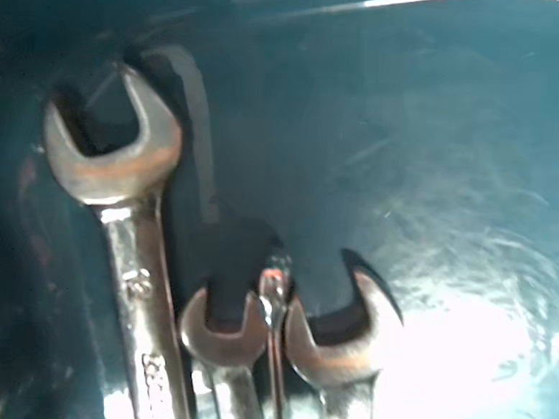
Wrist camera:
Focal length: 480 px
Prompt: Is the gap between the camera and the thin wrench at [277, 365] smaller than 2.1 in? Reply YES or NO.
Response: NO.

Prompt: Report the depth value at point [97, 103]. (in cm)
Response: Close to 10.3 cm.

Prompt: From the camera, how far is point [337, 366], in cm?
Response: About 11.3 cm.

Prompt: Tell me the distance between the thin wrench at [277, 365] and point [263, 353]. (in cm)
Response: Roughly 0.5 cm.

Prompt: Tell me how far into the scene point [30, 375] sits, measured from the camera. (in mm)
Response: About 102 mm from the camera.

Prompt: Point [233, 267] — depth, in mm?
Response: About 111 mm.

